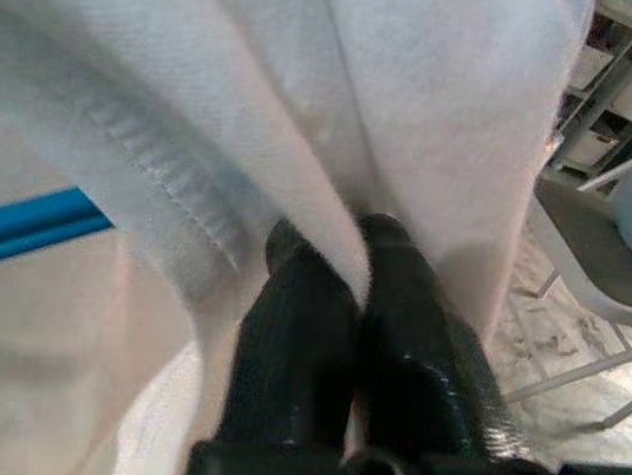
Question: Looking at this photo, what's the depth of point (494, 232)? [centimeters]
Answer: 8.9 cm.

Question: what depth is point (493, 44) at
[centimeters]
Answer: 7.5 cm.

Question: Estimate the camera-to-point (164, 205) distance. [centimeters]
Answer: 7.5 cm.

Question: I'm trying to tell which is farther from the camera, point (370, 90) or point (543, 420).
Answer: Point (543, 420).

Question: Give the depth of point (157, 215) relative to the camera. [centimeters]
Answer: 7.6 cm.

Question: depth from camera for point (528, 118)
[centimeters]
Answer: 8.2 cm.

